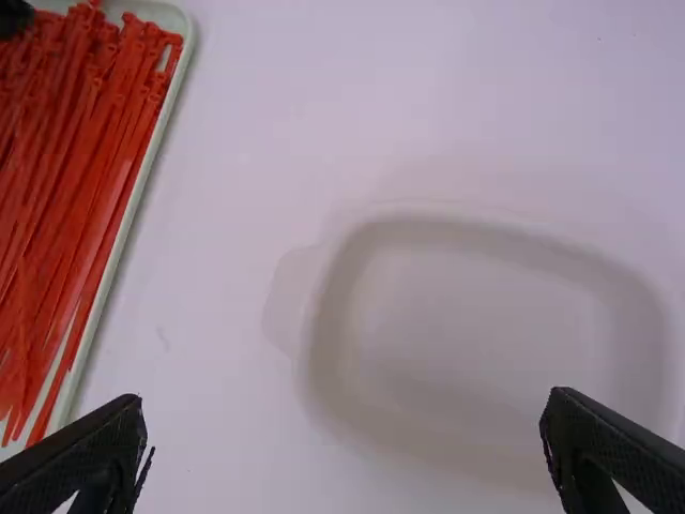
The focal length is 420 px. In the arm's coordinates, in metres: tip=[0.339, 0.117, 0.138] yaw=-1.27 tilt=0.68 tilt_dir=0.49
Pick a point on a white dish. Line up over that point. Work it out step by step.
White dish: at (482, 332)
Going straight down, the gripper lands at: (389, 376)
Offset right in the picture ≈ 0.056 m
Offset up in the picture ≈ 0.026 m
Picture right, in the arm's axes = (cos(yaw), sin(yaw)) = (cos(-1.27), sin(-1.27)) = (0.296, -0.955)
Picture up, in the arm's axes = (-sin(yaw), cos(yaw)) = (0.955, 0.296)
Move = offset right × picture right + offset up × picture up = 0.056 × (0.296, -0.955) + 0.026 × (0.955, 0.296) = (0.041, -0.046) m
Target = tip + move = (0.339, 0.117) + (0.041, -0.046) = (0.380, 0.071) m
Length of the move = √(0.041² + (-0.046)²) = 0.062 m
Lined up already (within 0.02 m)? 0.062 ≥ 0.02, so no
